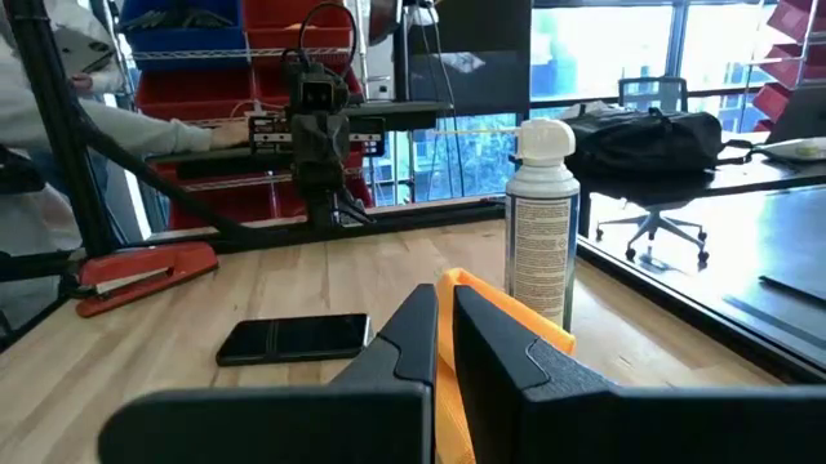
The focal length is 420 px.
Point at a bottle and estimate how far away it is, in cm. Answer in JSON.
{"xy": [543, 186], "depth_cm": 35.5}
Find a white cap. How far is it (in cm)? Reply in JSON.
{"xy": [546, 134], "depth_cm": 34.6}
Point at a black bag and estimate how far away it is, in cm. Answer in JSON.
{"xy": [635, 143], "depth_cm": 121.8}
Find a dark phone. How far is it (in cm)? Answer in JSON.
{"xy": [316, 337], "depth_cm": 43.9}
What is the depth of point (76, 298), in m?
0.58
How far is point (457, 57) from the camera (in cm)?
338.7
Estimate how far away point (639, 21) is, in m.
3.41
